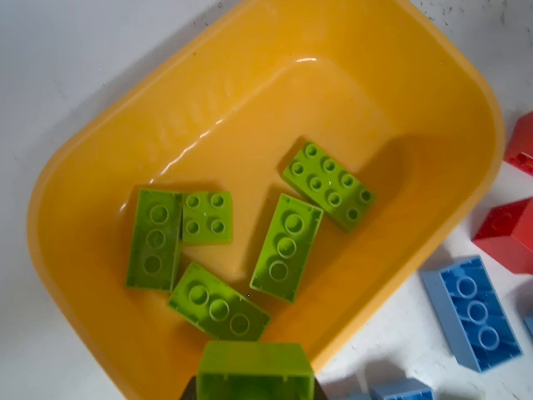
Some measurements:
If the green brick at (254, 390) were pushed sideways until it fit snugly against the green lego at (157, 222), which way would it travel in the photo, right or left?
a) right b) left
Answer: b
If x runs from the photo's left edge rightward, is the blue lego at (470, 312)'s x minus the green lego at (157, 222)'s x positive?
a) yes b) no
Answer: a
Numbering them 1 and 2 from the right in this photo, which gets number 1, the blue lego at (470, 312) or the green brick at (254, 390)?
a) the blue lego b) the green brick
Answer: a
